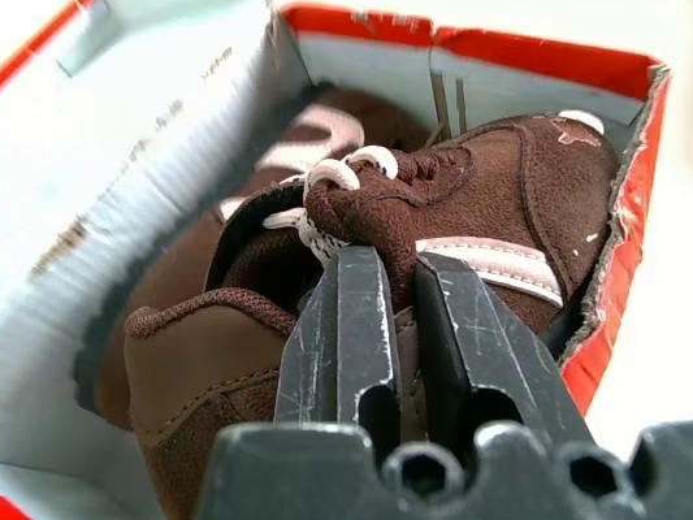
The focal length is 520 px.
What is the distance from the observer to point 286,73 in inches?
9.37

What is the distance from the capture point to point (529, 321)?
111 millimetres

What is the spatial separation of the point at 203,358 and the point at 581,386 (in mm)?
80

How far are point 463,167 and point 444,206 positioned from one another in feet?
0.052

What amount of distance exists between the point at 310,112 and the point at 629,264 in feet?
0.484

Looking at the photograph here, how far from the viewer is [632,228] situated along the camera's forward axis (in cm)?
12.5

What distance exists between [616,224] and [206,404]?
0.342ft

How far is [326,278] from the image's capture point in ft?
0.282

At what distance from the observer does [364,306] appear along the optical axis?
0.074 metres

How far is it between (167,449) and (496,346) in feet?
0.274

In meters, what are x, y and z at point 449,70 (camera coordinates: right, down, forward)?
(0.039, -0.072, 0.191)

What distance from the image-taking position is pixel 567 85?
0.167m

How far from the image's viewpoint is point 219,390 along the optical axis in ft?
0.369

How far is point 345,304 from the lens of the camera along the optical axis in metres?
0.074

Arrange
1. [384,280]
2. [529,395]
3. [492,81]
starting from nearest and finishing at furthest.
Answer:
[529,395]
[384,280]
[492,81]

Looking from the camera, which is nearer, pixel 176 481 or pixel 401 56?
pixel 176 481

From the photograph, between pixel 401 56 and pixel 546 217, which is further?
pixel 401 56

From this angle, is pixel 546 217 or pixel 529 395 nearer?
pixel 529 395

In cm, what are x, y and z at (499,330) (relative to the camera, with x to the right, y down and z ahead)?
(2.1, 1.0, 7.1)

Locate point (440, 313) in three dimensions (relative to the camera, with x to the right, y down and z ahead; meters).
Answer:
(0.014, 0.008, 0.076)

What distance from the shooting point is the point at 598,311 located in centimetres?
10.8

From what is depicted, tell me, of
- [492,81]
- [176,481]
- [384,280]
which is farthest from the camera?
[492,81]

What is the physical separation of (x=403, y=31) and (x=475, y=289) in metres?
0.143
